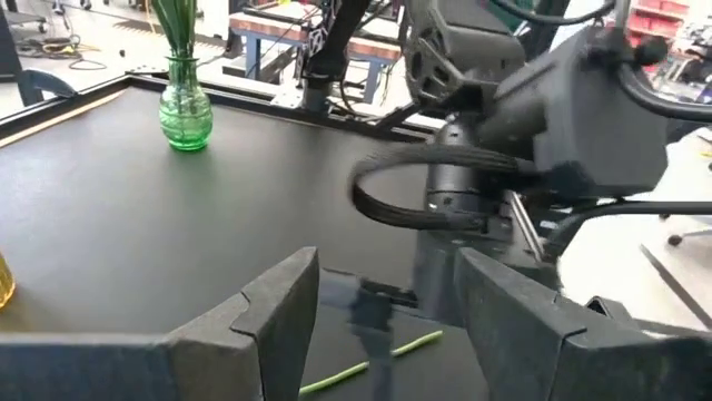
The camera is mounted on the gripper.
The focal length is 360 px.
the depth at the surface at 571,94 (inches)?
6.2 in
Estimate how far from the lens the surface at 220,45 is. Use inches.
190.4 in
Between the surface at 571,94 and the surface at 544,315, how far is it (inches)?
5.1 in
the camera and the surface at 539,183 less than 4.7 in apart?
no
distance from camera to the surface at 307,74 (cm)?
65.3 cm
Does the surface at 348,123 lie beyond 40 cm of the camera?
yes
